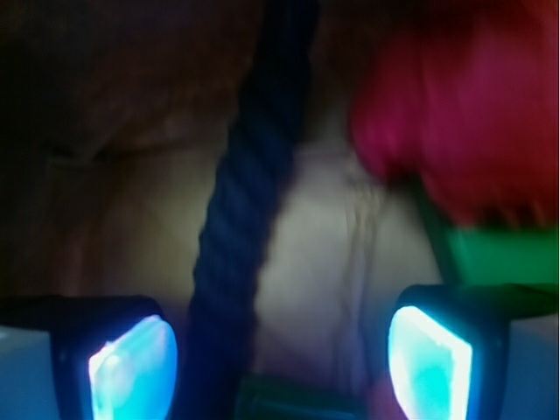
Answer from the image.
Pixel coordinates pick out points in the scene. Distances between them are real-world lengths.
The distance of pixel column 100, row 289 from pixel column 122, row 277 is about 1.2 centimeters.
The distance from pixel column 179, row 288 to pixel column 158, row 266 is 1.1 centimeters.
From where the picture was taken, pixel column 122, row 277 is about 10.6 centimeters away.
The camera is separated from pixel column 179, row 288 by 10.1 centimeters.
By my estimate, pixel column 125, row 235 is 10.7 centimeters from the camera.
